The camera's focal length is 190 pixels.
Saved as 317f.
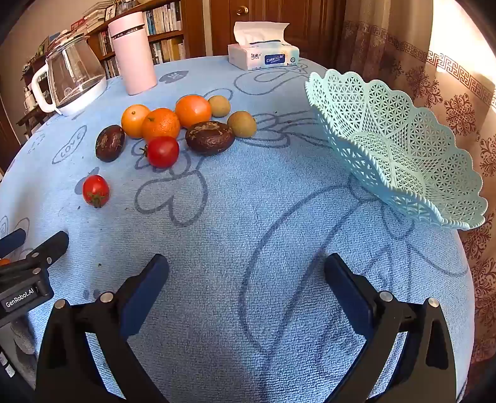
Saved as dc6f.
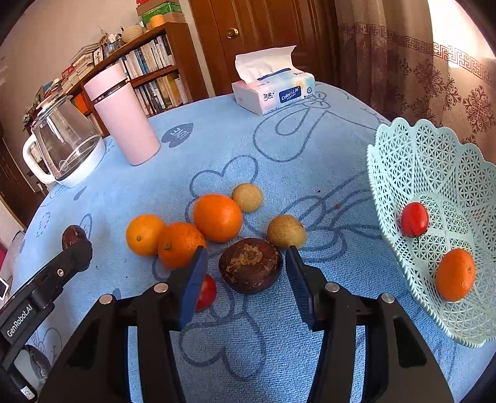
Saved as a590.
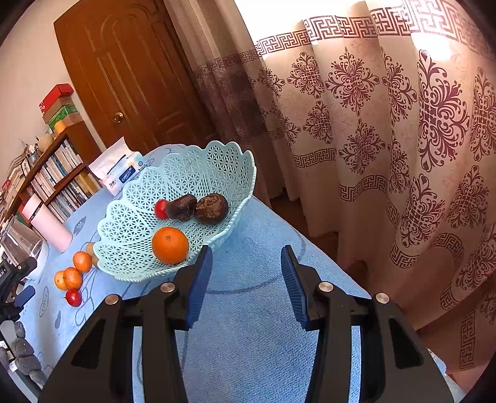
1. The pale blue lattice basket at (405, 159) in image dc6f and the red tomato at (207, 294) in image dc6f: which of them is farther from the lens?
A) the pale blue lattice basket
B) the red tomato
A) the pale blue lattice basket
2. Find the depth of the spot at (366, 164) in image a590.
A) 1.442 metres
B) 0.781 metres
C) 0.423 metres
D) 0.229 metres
C) 0.423 metres
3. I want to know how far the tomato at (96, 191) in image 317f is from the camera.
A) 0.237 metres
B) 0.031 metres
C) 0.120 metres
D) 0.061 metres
C) 0.120 metres
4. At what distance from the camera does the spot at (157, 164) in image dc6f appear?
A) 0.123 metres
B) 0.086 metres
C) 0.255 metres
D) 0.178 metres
C) 0.255 metres
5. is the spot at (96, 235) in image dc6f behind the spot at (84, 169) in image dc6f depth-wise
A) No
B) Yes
A) No
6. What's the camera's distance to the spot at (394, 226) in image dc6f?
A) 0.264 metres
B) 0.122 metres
B) 0.122 metres
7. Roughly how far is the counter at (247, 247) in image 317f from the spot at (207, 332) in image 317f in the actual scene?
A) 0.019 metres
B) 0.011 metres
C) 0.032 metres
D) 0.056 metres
D) 0.056 metres
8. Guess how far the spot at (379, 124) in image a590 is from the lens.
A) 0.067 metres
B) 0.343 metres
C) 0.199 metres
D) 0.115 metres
B) 0.343 metres
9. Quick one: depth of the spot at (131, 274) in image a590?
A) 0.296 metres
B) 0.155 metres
B) 0.155 metres
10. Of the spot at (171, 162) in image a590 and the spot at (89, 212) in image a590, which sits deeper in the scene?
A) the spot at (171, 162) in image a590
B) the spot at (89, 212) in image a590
B) the spot at (89, 212) in image a590
